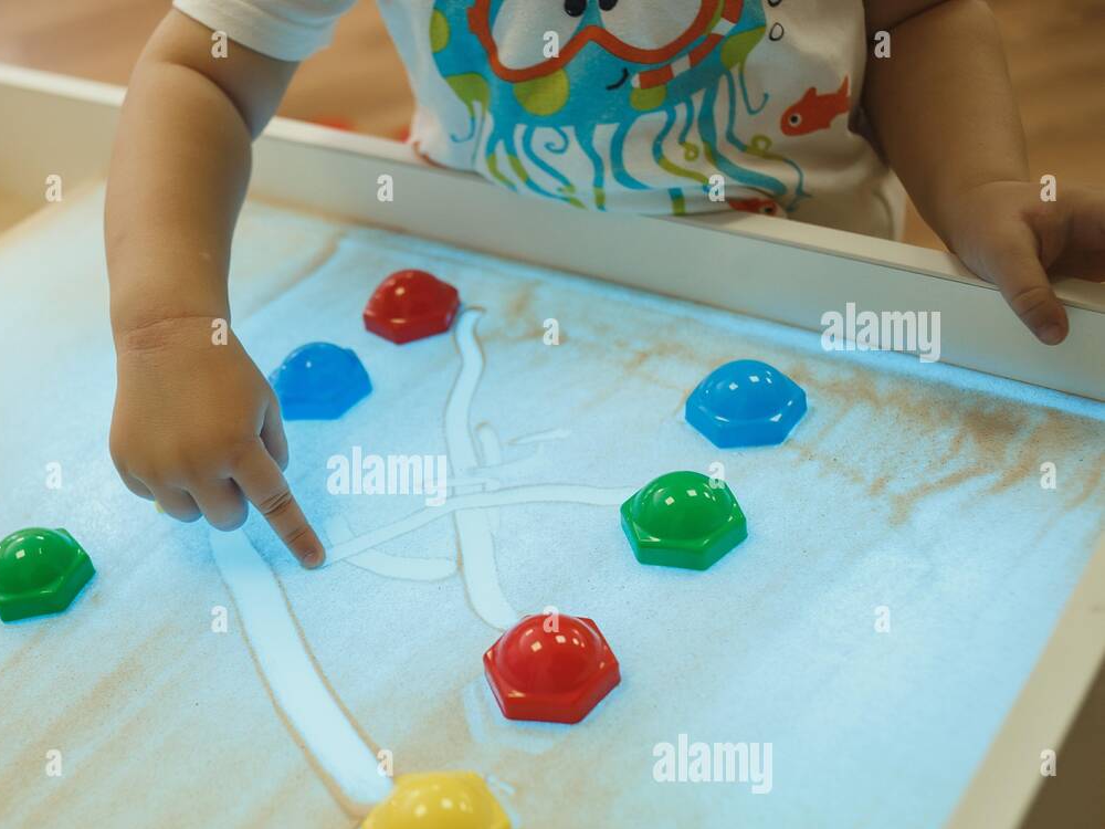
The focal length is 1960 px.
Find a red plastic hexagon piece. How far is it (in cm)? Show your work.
Pixel: (550, 669)
Opposite edges: (486, 678), (616, 660)
Span in the image = √((616 − 486)² + (678 − 660)²) = 131 px
Real span ≈ 5.2 cm
Distance from the camera = focal length × real span ÷ span in the image = 1960 × 5.2 ÷ 131 = 77.8 cm
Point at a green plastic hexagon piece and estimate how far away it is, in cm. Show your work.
Pixel: (683, 521)
Opposite edges: (621, 524), (745, 517)
Span in the image = √((745 − 621)² + (524 − 517)²) = 124 px
Real span ≈ 5.3 cm
Distance from the camera = focal length × real span ÷ span in the image = 1960 × 5.3 ÷ 124 = 83.8 cm
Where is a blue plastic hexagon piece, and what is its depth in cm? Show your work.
Pixel: (746, 405)
Opposite edges: (686, 407), (804, 401)
Span in the image = √((804 − 686)² + (407 − 401)²) = 118 px
Real span ≈ 5.4 cm
Distance from the camera = focal length × real span ÷ span in the image = 1960 × 5.4 ÷ 118 = 89.7 cm
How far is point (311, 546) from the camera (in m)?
0.87
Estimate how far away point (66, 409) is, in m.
0.99
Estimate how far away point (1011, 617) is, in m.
0.78
